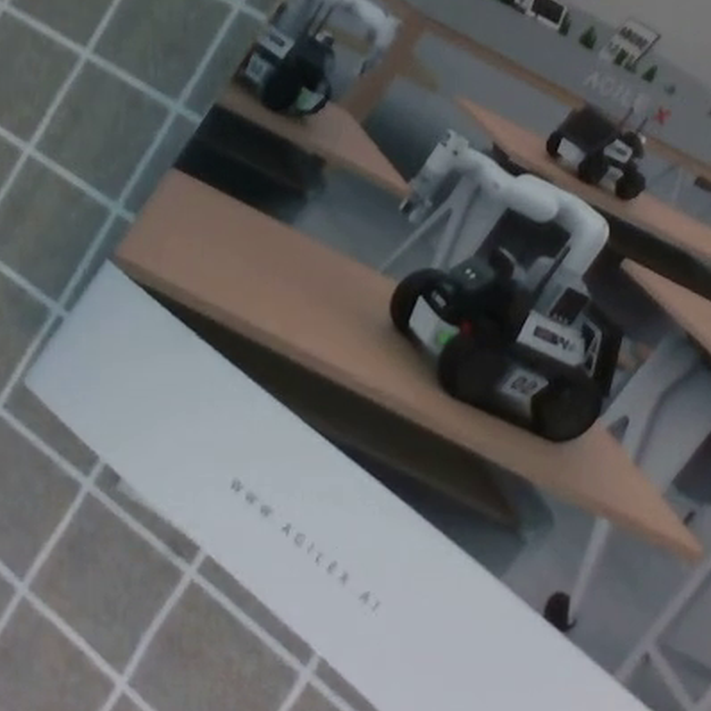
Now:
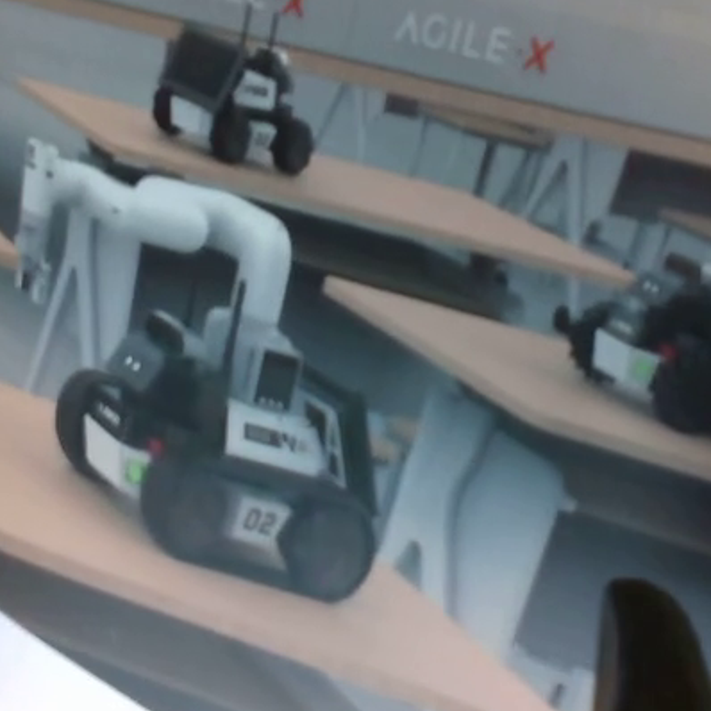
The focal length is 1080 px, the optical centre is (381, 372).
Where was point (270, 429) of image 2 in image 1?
[553, 333]
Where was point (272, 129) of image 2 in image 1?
[621, 173]
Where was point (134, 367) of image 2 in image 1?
[471, 275]
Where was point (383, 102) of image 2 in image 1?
[694, 179]
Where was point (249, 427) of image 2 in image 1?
[539, 329]
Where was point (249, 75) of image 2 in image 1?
[617, 142]
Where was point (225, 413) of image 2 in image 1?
[526, 317]
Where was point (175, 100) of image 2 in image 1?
[564, 140]
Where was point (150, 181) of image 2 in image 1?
[528, 177]
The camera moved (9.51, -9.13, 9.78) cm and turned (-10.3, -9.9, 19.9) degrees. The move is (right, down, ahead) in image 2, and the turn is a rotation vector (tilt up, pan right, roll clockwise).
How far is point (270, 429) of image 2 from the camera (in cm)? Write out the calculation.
Same point in image 1: (553, 333)
Lens distortion: small
Without the rotation = (553, 333) rotated by (10.3, 9.9, -19.9) degrees = (695, 38)
Parallax in x = 695 - 270 = 425 px
Pixels from centre = 695 - 381 = 314 px
Depth = (focal length * move right - pixels from centre * move ahead) / parallax = (1080 * 9.51 - 314 * 9.78) / 425 = (10270.8 - 3070.92) / 425 = 7199.88 / 425 = 16.9 cm
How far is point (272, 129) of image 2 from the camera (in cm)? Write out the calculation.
Same point in image 1: (621, 173)
Lens distortion: small
Without the rotation = (621, 173) rotated by (10.3, 9.9, -19.9) degrees = (715, -164)
Parallax in x = 715 - 272 = 443 px
Pixels from centre = 715 - 381 = 334 px
Depth = (focal length * move right - pixels from centre * move ahead) / parallax = (1080 * 9.51 - 334 * 9.78) / 443 = (10270.8 - 3266.52) / 443 = 7004.28 / 443 = 15.8 cm
